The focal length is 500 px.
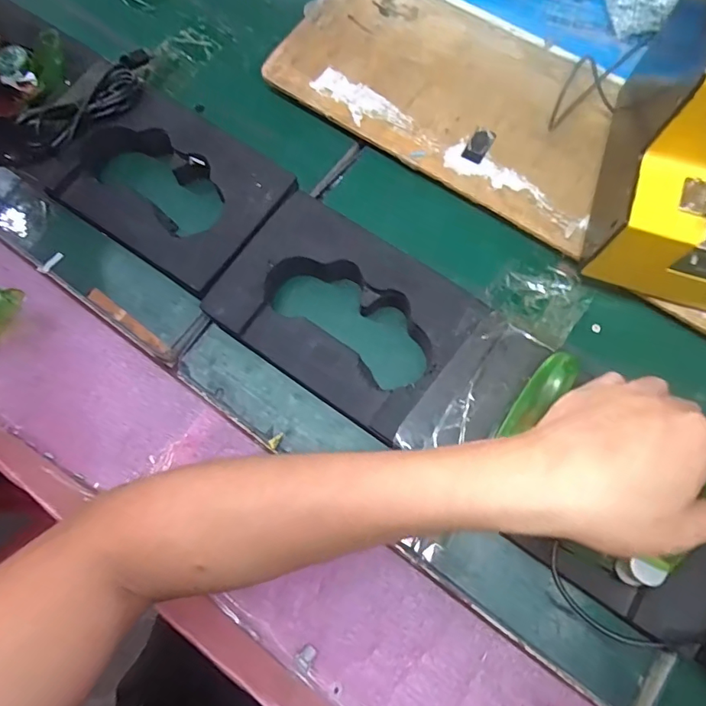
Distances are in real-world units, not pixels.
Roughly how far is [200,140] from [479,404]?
30.5 centimetres

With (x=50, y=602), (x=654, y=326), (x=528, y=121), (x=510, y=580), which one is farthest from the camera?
(x=528, y=121)

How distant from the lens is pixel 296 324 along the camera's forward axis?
37.4 cm

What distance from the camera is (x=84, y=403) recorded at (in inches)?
19.09

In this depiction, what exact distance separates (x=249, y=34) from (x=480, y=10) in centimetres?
22.8

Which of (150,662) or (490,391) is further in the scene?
(150,662)

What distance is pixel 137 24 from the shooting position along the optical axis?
49.1cm

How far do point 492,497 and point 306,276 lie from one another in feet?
0.772

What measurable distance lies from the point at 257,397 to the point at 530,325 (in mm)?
223

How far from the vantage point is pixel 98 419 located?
48.3 centimetres

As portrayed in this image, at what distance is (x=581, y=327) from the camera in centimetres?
40.0

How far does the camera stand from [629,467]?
24.5 cm

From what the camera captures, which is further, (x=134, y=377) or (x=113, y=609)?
(x=134, y=377)

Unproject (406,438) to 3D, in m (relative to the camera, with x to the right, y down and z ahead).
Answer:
(0.037, 0.059, 0.342)

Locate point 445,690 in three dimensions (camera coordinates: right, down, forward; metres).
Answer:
(0.076, 0.277, 0.409)

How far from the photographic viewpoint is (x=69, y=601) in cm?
24.5

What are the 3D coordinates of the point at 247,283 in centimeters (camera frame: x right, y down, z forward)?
(-8.0, -5.2, 37.5)

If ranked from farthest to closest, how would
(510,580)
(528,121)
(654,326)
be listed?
(528,121) → (654,326) → (510,580)

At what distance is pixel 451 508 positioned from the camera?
24.0 cm

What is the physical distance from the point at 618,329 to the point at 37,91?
1.719 feet

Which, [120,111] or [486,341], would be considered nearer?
[486,341]

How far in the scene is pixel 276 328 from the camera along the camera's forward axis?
0.371m

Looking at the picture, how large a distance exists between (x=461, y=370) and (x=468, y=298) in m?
0.057
